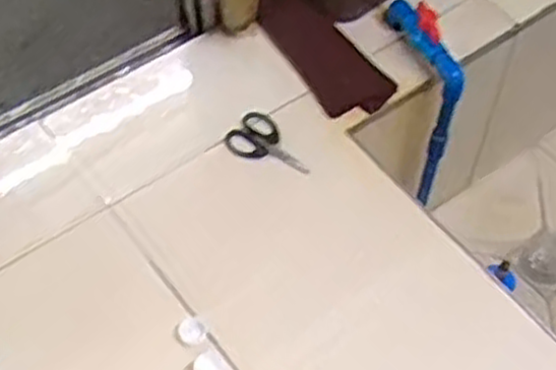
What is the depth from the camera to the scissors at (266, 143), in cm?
91.5
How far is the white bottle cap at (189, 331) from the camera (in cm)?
78.3
